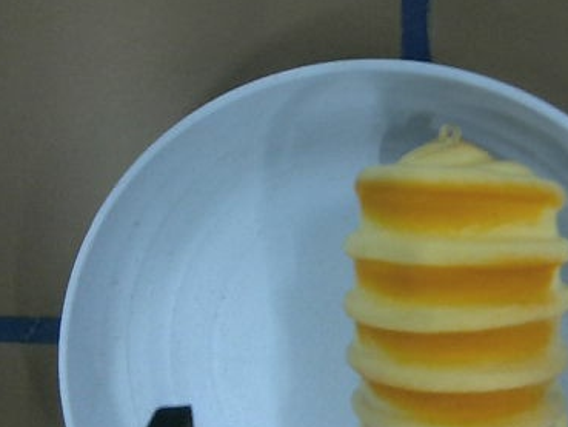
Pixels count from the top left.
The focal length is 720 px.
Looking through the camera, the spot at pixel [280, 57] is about 0.231 m away.
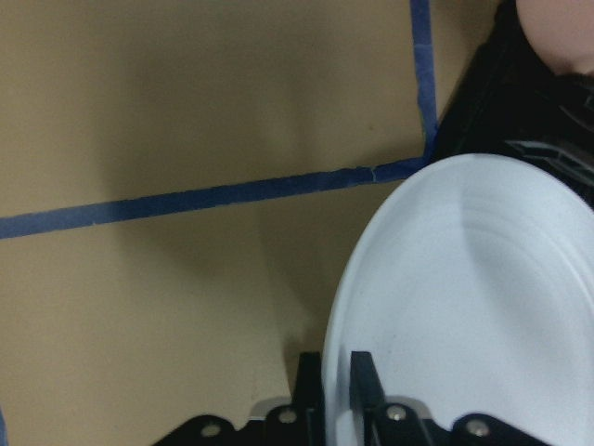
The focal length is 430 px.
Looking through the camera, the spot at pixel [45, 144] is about 0.192 m away.
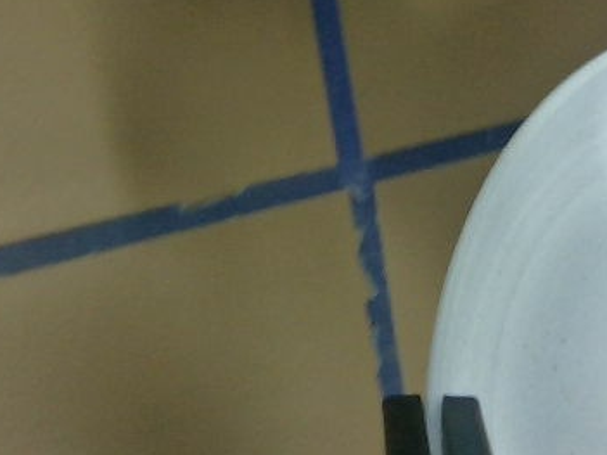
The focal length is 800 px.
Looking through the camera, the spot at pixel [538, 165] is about 0.187 m away.
